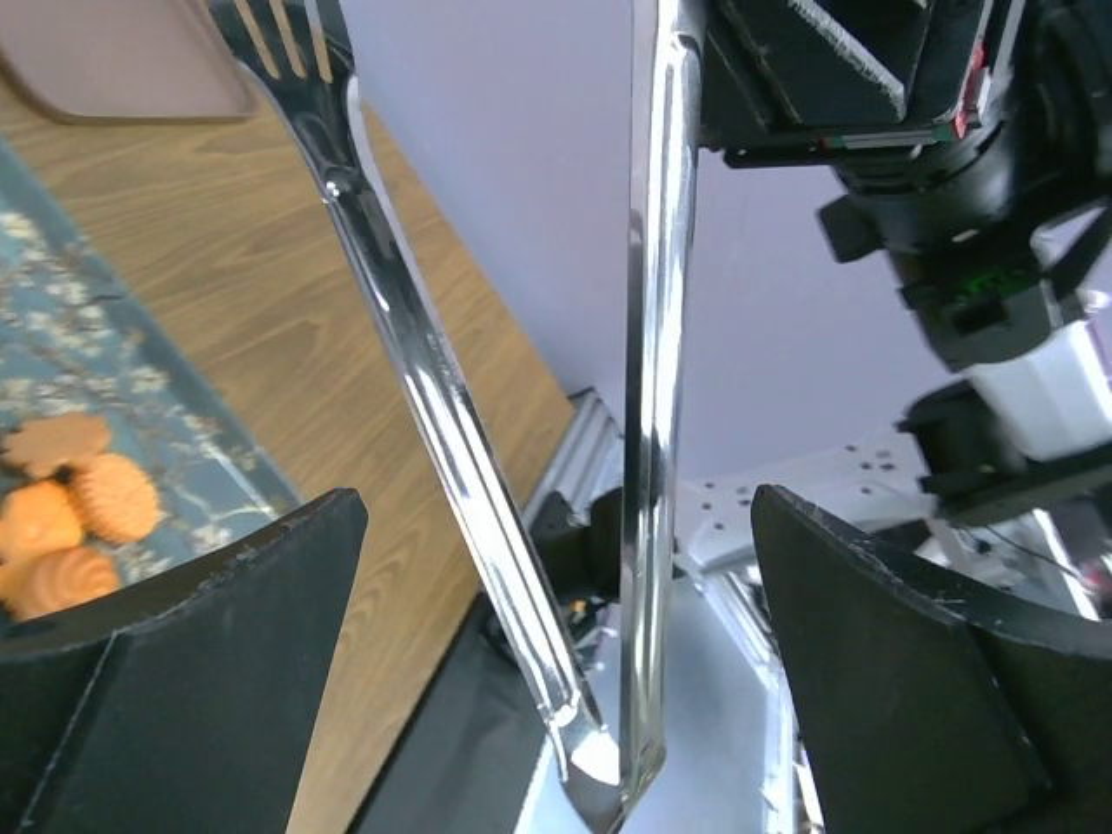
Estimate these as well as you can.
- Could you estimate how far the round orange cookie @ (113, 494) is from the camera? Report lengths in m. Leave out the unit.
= 0.330
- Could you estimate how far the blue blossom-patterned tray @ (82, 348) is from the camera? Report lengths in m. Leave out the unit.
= 0.369
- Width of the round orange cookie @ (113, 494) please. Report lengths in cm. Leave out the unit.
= 4.1
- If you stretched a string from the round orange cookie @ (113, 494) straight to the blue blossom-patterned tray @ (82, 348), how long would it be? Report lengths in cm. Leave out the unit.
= 9.6
